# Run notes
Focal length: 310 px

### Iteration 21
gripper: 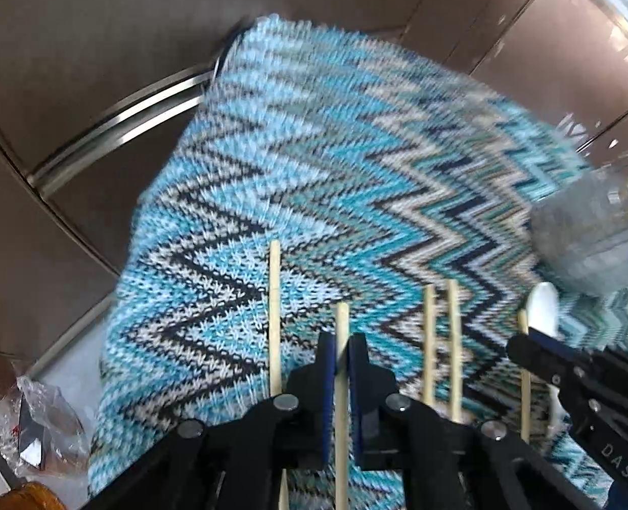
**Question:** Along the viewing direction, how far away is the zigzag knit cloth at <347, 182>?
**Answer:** about 0.198 metres


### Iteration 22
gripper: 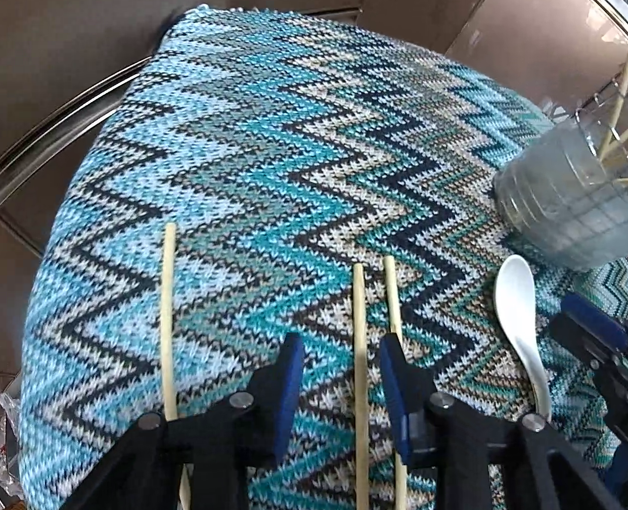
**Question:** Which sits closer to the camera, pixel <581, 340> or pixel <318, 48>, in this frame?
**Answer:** pixel <581, 340>

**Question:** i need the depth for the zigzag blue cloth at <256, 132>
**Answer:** about 0.179 metres


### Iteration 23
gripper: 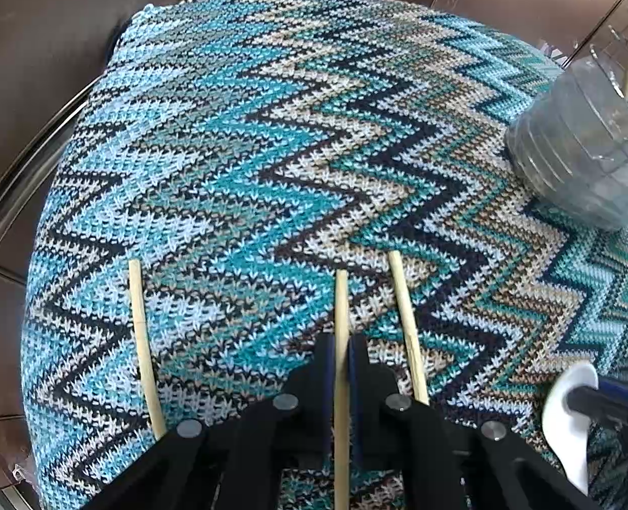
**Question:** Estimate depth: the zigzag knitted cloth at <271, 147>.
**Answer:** about 0.147 metres

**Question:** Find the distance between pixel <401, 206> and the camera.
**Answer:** about 0.145 metres

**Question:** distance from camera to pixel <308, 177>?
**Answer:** about 0.144 metres

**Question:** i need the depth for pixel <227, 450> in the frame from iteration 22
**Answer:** about 0.062 metres

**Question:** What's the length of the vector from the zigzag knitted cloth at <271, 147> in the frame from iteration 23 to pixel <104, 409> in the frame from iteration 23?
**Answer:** about 0.146 metres


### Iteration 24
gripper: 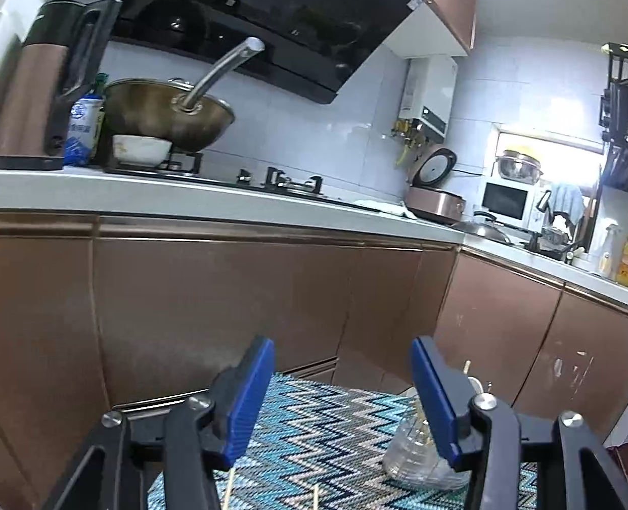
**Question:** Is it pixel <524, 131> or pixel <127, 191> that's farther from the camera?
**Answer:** pixel <524, 131>

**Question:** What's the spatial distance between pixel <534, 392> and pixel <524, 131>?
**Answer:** about 1.369 metres


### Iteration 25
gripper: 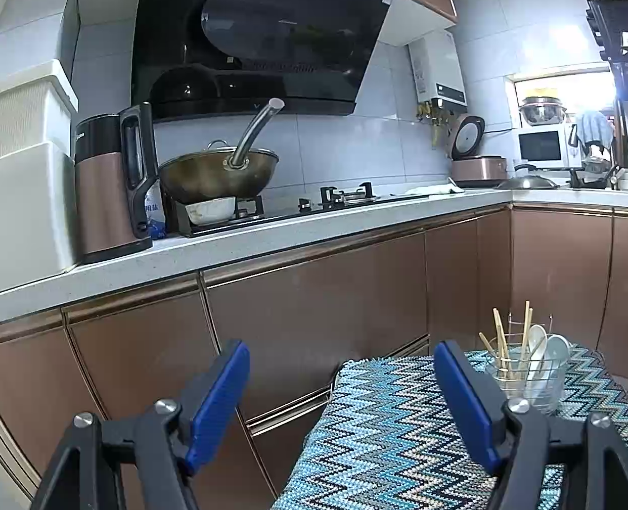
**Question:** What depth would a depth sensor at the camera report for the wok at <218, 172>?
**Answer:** about 0.657 metres

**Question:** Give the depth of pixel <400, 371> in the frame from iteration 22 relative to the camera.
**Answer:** about 0.094 metres

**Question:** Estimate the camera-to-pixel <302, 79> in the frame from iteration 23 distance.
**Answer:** about 0.165 metres

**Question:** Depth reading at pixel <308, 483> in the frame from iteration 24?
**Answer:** about 0.337 metres

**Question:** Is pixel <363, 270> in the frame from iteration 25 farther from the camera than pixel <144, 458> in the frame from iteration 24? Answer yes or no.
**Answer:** yes

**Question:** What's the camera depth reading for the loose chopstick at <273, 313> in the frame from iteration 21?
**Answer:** about 0.157 metres

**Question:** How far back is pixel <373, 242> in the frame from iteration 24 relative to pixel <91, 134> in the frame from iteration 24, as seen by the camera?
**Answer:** about 0.244 metres

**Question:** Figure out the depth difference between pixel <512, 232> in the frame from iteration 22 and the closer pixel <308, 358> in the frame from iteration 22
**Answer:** about 0.062 metres

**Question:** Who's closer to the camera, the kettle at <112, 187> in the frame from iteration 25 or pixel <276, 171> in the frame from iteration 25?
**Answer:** the kettle at <112, 187> in the frame from iteration 25

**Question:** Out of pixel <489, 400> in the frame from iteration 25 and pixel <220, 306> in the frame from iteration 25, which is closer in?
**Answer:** pixel <489, 400> in the frame from iteration 25

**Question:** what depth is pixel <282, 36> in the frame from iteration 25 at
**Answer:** about 0.798 metres

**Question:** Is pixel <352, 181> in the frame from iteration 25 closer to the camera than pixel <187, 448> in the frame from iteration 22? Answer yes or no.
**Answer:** no

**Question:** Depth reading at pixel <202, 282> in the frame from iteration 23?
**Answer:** about 0.124 metres

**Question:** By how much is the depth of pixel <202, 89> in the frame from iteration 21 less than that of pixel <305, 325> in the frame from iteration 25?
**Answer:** 0.348 metres

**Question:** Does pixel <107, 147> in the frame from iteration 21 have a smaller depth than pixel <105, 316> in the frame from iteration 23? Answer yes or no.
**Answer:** no

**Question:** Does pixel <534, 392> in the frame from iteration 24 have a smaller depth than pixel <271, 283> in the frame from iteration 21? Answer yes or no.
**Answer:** no

